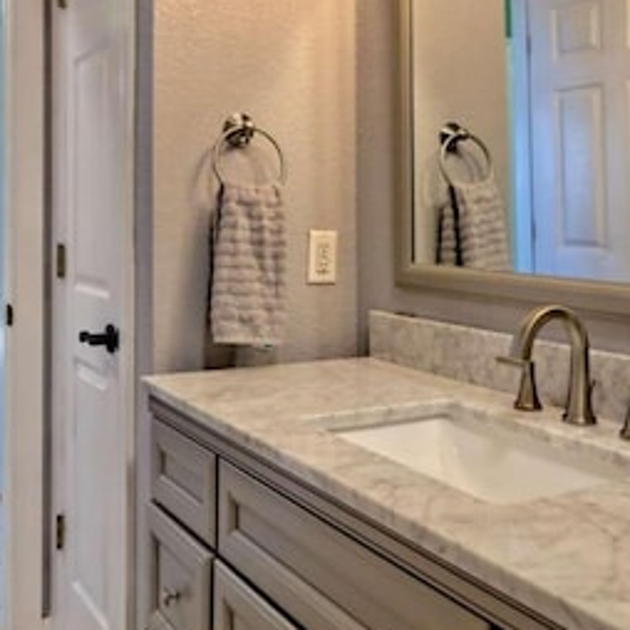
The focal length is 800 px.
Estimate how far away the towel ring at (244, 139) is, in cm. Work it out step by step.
Endpoints: (211, 154), (285, 154)
Actual size ≈ 16.2 cm
Apparent size = 285 - 211 = 74 px
Depth = focal length * actual size / apparent size = 800 * 16.2 / 74 = 175.1 cm
